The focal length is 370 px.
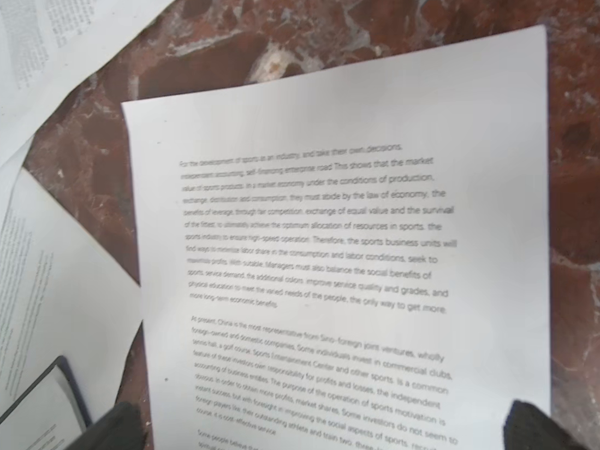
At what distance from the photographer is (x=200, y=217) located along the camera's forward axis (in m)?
0.211

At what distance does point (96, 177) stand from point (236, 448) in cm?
18.2

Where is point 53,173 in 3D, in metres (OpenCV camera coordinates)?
(-0.179, -0.036, 0.278)

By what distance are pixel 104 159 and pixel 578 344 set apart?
0.885 feet

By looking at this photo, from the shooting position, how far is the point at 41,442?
308mm

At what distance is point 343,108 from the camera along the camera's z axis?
0.164m

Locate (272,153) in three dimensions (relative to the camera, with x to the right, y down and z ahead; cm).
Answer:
(-1.3, -3.4, 18.4)

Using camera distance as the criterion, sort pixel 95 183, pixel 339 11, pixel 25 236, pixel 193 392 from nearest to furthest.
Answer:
pixel 339 11 < pixel 193 392 < pixel 95 183 < pixel 25 236

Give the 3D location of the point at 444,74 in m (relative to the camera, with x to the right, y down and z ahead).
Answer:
(0.057, -0.056, 0.142)

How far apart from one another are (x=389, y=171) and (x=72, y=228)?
0.754 ft

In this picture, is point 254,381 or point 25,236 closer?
point 254,381

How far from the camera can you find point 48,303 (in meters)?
0.294

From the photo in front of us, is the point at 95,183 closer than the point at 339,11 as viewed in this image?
No

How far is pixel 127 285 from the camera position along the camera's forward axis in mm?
246

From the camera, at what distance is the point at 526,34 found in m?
0.127

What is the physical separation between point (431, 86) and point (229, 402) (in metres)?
0.183

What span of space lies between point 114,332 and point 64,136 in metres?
0.133

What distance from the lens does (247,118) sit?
19.0 centimetres

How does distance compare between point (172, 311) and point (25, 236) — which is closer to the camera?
point (172, 311)

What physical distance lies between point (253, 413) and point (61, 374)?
0.172 metres

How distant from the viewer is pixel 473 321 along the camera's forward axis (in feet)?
0.475

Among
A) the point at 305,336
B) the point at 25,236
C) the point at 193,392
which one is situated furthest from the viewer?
the point at 25,236

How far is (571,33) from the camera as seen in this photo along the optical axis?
120 millimetres
